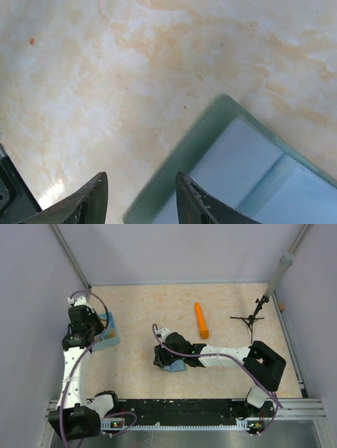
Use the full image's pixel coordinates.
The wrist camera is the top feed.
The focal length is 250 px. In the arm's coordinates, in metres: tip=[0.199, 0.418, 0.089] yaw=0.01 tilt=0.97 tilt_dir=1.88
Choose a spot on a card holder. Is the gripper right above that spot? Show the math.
Card holder: pixel (251, 170)
Going straight down, the gripper lands at: (149, 175)
Offset right in the picture ≈ 0.060 m
Offset up in the picture ≈ 0.002 m
Picture right, in the arm's axes = (cos(yaw), sin(yaw)) = (cos(0.01), sin(0.01)) = (1.000, 0.010)
Picture up, in the arm's axes = (-sin(yaw), cos(yaw)) = (-0.010, 1.000)
Move = offset right × picture right + offset up × picture up = 0.060 × (1.000, 0.010) + 0.002 × (-0.010, 1.000) = (0.060, 0.003) m
New position = tip + move = (0.199, 0.418) + (0.060, 0.003) = (0.259, 0.421) m
Length of the move = √(0.060² + 0.003²) = 0.060 m
Lined up (within 0.02 m)? 0.060 ≥ 0.02, so no
